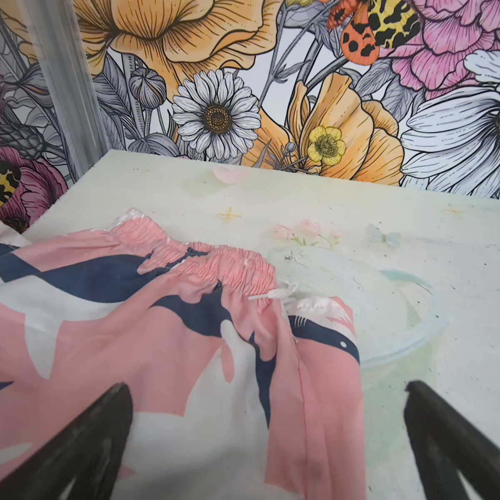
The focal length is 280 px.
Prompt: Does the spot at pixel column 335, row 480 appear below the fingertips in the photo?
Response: Yes.

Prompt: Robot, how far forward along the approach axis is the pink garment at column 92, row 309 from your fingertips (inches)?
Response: Ignoring sideways offset, the pink garment at column 92, row 309 is ahead of the fingertips along the gripper's pointing direction by 2.7 in.

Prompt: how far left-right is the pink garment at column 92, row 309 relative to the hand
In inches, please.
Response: In the left-right direction, the pink garment at column 92, row 309 is displaced from the claw by 4.0 in left.

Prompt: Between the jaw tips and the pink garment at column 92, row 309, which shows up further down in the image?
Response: The jaw tips are further down in the image.

